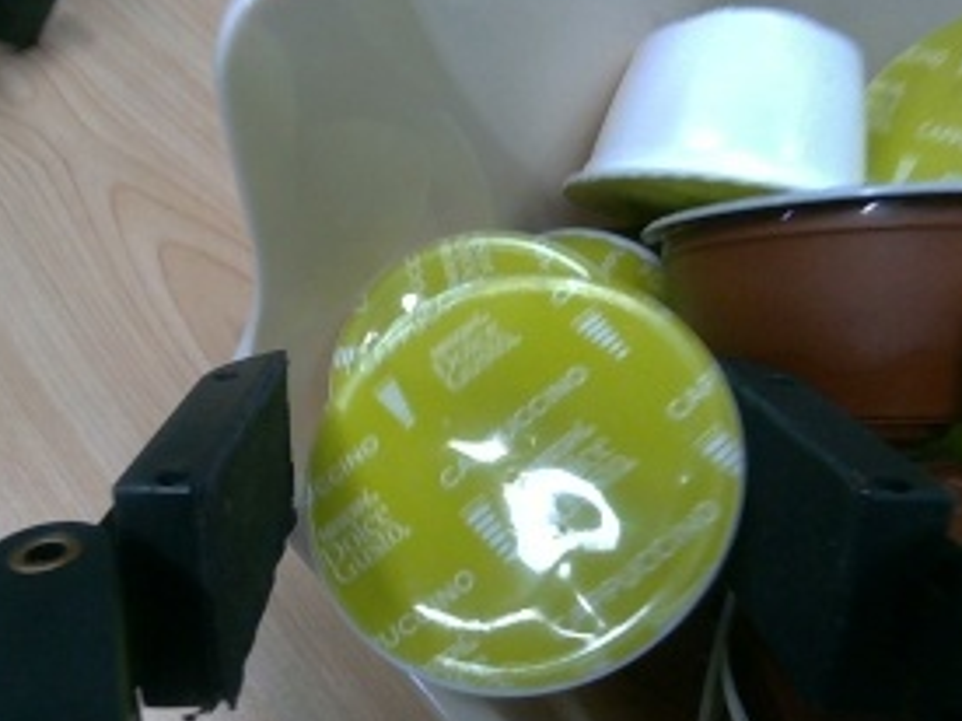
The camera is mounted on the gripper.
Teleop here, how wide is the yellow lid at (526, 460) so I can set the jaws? around 0.050 m
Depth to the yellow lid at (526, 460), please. around 0.085 m
